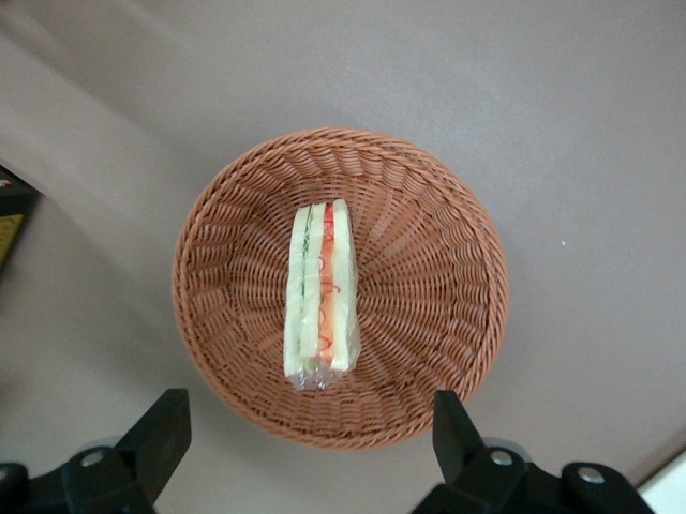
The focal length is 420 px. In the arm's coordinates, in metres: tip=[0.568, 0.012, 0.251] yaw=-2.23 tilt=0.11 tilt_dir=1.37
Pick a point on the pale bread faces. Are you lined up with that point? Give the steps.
Pale bread faces: pixel (318, 293)
Where the gripper would land: (350, 284)
Gap right in the image ≈ -0.023 m
Gap up in the image ≈ -0.004 m
Image right, in the arm's axes = (cos(yaw), sin(yaw)) = (cos(-2.23), sin(-2.23)) = (-0.612, -0.790)
Image up, in the arm's axes = (-sin(yaw), cos(yaw)) = (0.790, -0.612)
Move = gap right · image right + gap up · image up = -0.023 · (-0.612, -0.790) + (-0.004) · (0.790, -0.612) = (0.011, 0.021) m
New position = tip + move = (0.568, 0.012) + (0.011, 0.021) = (0.579, 0.033) m
Length of the move = √(0.011² + 0.021²) = 0.024 m
Lined up (within 0.02 m)? 0.024 ≥ 0.02, so no
